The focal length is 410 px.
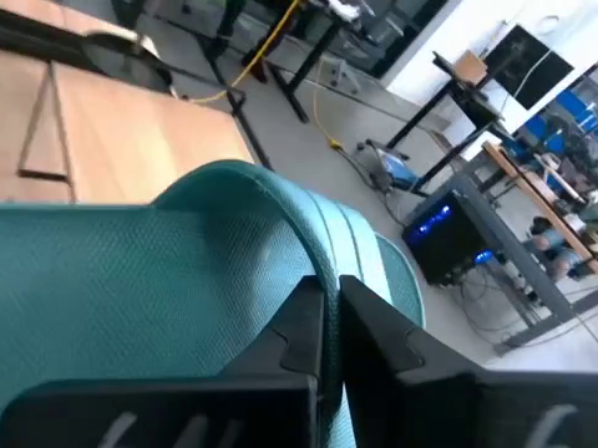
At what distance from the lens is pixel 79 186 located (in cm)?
29.1

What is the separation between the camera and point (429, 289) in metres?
2.786

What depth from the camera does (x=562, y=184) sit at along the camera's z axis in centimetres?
286.2

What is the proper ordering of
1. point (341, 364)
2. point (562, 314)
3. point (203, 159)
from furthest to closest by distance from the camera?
point (562, 314) > point (203, 159) > point (341, 364)

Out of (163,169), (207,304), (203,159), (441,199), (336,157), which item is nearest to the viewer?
(207,304)

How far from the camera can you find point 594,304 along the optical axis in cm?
246.0

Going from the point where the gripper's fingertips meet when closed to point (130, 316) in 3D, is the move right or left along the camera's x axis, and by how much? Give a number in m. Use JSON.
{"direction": "left", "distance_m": 0.062}

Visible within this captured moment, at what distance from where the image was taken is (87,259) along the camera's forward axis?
0.120 meters

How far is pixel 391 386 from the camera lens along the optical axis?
0.061 metres

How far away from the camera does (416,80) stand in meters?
5.198

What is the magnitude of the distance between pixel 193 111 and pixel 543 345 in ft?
11.901

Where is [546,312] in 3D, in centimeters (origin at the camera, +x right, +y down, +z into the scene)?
(177.8, 64.2, 291.9)

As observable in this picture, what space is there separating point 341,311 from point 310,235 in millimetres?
21

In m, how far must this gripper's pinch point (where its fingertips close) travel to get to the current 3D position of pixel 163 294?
0.060

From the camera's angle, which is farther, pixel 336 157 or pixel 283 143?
pixel 336 157

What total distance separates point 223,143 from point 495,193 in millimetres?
3260

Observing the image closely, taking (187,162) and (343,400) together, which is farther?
(187,162)

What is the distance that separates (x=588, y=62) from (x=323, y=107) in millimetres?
3199

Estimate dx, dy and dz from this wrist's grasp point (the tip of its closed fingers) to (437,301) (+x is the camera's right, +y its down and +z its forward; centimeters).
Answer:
(92.6, 50.7, 263.4)

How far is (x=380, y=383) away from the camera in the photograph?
6.6 centimetres

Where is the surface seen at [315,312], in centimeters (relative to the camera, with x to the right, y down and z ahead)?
(0.3, 1.8, 8.3)

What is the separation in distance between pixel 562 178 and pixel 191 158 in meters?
3.196

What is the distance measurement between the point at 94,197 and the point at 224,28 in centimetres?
292.6

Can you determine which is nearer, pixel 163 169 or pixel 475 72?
pixel 163 169

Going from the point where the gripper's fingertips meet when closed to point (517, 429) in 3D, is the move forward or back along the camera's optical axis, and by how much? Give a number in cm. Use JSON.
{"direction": "back", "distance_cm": 7.1}

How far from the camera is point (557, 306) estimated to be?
2.497 metres

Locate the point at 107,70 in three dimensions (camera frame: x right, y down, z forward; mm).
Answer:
(-235, -188, 490)
